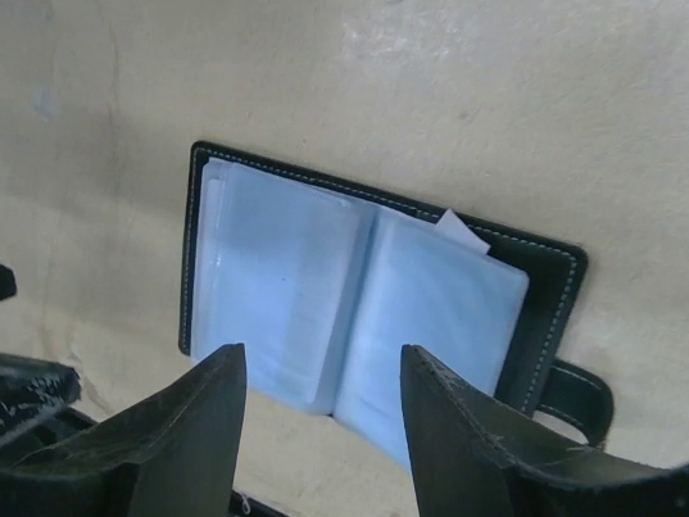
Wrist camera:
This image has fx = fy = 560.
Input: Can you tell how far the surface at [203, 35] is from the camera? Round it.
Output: Close to 9 inches.
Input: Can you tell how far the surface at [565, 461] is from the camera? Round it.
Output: Close to 3 inches.
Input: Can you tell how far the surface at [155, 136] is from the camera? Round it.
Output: Close to 10 inches.
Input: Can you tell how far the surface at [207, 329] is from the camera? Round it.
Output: Close to 10 inches.
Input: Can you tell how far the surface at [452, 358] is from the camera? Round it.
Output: Close to 7 inches.
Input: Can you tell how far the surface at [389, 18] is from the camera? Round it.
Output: Close to 7 inches.
